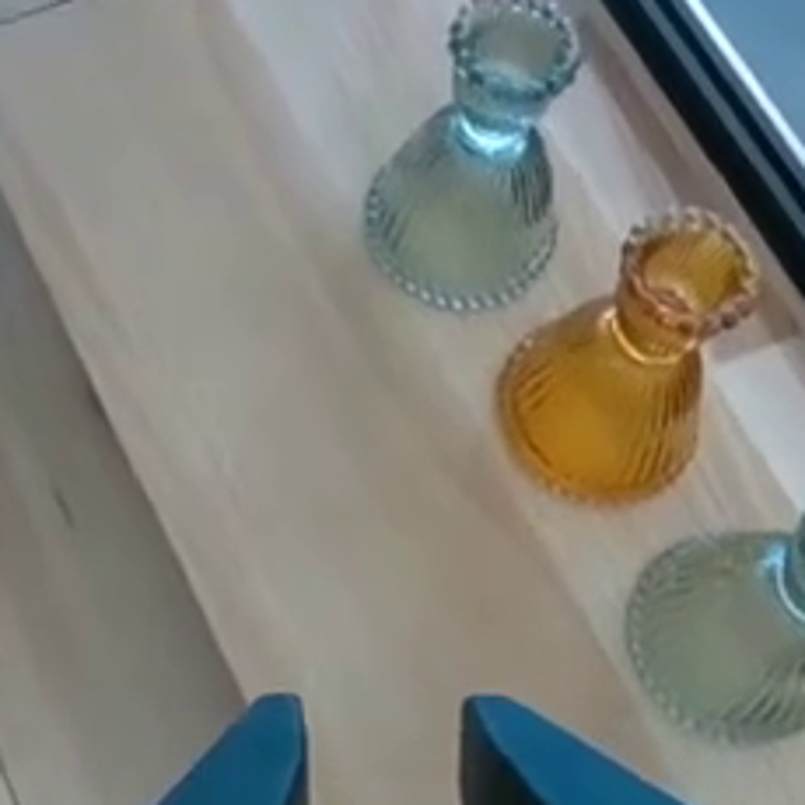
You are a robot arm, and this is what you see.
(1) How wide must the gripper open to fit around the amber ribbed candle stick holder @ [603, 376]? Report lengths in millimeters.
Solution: About 53 millimeters
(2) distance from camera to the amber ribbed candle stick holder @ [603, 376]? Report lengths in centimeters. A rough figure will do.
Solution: About 35 centimeters
